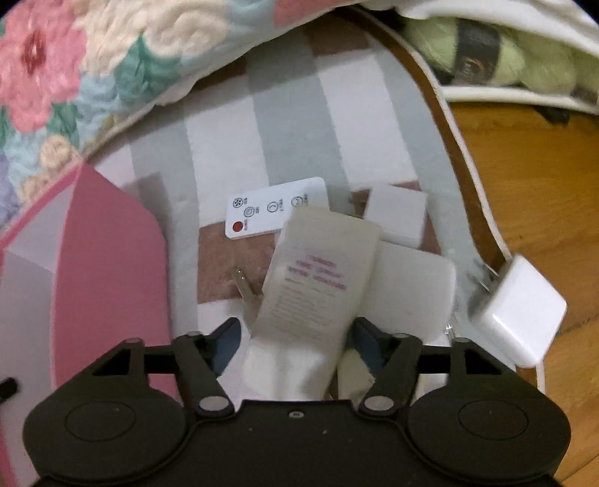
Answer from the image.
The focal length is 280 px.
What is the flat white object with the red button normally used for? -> Controlling a device remotely
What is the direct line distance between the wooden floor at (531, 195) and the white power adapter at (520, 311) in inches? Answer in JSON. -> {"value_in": 4.9}
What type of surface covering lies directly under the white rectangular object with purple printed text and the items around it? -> A striped mat or cloth
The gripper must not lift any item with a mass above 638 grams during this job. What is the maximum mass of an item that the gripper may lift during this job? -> The gripper may lift an item of at most 638 grams.
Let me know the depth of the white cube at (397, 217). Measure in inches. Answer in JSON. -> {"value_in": 6.7}
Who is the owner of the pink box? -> The photo cannot tell this
